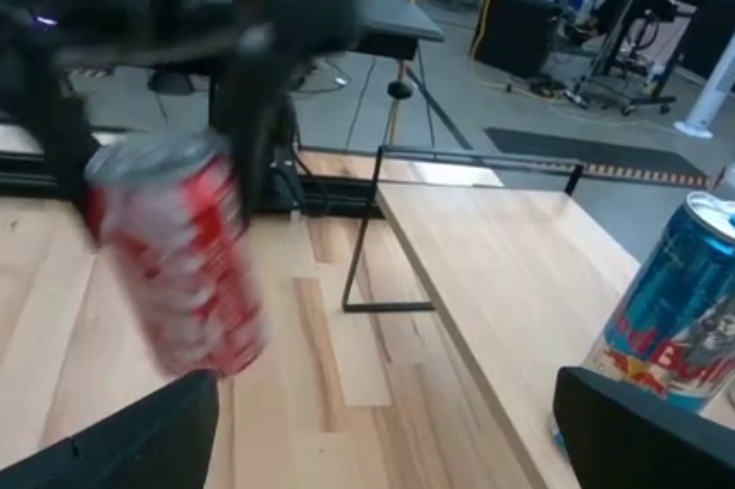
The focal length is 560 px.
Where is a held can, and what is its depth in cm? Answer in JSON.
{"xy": [176, 257], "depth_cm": 23.7}
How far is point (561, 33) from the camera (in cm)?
460.2
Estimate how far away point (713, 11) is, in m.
4.165
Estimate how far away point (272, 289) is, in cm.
57.7
